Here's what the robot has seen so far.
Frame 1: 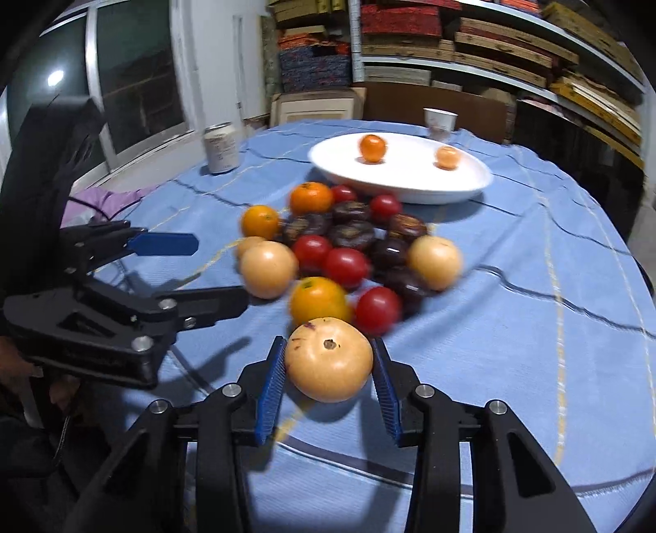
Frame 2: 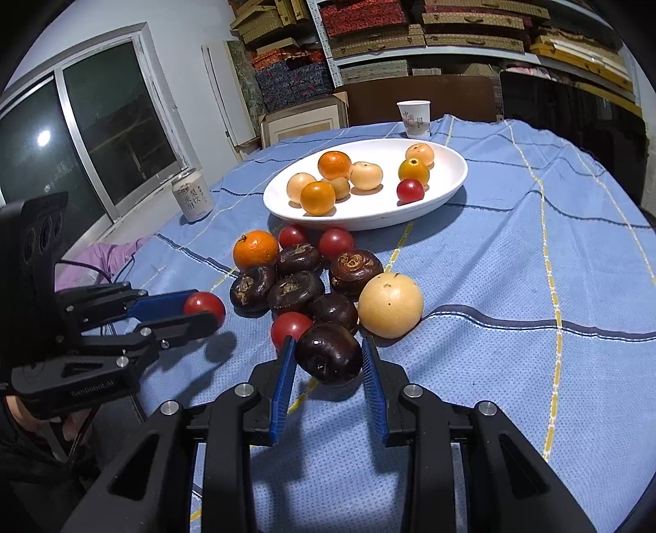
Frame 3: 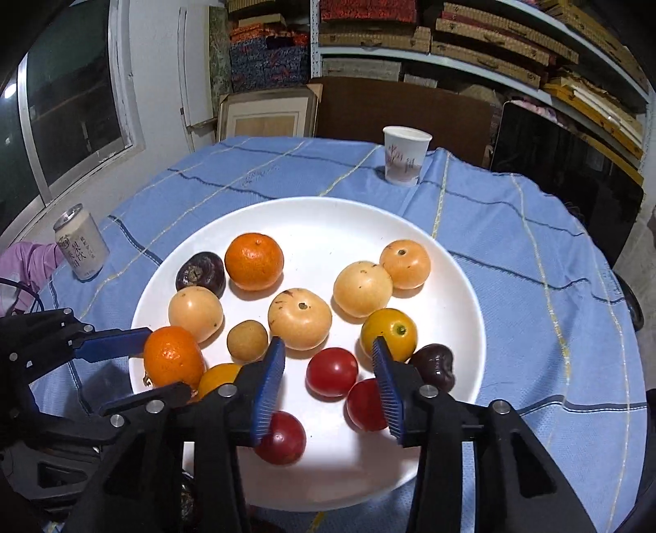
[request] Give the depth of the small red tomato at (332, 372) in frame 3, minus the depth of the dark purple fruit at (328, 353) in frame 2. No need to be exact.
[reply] 23 millimeters
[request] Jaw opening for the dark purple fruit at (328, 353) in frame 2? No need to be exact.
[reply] 32 millimeters
